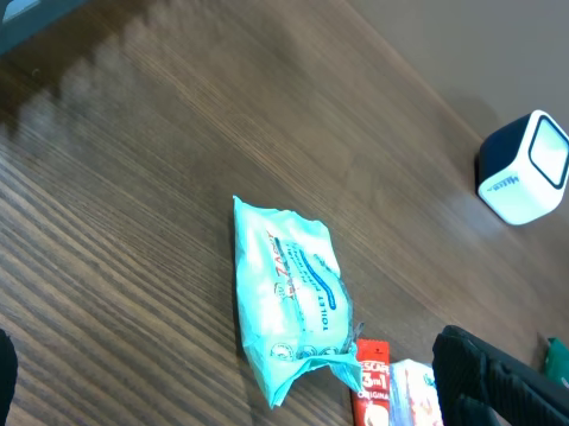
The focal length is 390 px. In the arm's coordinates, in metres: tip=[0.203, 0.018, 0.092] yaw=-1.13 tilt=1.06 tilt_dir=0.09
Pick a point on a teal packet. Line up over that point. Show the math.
Teal packet: at (295, 301)
Spot straight below the gripper: (106, 384)
Error right in the image ≈ 0.085 m
Error up in the image ≈ 0.044 m
Image right, in the arm's axes = (cos(yaw), sin(yaw)) = (cos(-1.13), sin(-1.13)) = (0.427, -0.904)
Image up, in the arm's axes = (-sin(yaw), cos(yaw)) = (0.904, 0.427)
Move = error right × image right + error up × image up = 0.085 × (0.427, -0.904) + 0.044 × (0.904, 0.427) = (0.076, -0.058) m
New position = tip + move = (0.203, 0.018) + (0.076, -0.058) = (0.279, -0.040) m
Distance to move = √(0.076² + (-0.058)²) = 0.096 m
Lined up to begin with (within 0.02 m)? 0.096 ≥ 0.02, so no
